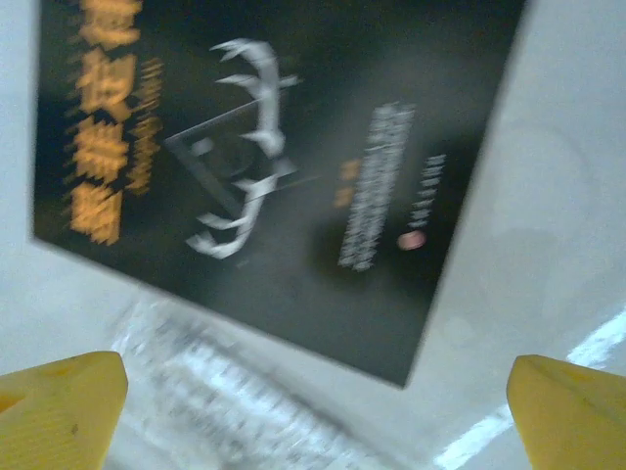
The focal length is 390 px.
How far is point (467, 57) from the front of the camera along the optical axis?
0.426ft

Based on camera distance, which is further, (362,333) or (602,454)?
(362,333)

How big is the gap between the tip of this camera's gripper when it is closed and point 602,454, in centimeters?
5.6

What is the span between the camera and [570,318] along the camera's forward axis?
137 millimetres

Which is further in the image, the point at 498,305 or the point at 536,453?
the point at 498,305

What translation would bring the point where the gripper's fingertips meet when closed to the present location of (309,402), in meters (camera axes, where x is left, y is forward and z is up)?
(0.002, 0.084, -0.044)

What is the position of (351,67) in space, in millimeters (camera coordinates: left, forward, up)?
(-15, 141, 62)

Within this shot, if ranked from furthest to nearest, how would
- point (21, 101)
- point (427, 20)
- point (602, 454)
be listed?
point (21, 101) > point (427, 20) > point (602, 454)

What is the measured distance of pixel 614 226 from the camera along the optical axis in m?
0.13

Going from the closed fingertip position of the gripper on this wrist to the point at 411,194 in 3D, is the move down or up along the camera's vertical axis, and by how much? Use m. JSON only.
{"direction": "up", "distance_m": 0.049}

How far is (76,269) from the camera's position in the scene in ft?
0.70

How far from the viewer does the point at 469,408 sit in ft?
0.50

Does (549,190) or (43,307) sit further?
(43,307)

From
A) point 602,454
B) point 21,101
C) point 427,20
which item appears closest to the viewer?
point 602,454

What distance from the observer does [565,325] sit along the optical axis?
0.14 m

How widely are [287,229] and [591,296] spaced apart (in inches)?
4.51

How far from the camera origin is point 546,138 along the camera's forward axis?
131 millimetres

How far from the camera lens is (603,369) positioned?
0.14 metres

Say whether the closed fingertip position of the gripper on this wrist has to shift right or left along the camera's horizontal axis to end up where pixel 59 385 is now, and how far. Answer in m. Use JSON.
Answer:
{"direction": "left", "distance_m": 0.050}

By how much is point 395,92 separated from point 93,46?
0.14 metres

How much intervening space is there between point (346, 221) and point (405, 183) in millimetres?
27

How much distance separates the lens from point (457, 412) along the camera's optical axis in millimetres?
156

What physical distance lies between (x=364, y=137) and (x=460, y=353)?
93 mm

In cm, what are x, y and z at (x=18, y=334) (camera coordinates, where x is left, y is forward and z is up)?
(18.6, 24.1, -6.3)

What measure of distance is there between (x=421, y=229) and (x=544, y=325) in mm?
57

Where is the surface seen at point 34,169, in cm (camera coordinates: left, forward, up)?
(14.7, 20.2, 3.5)
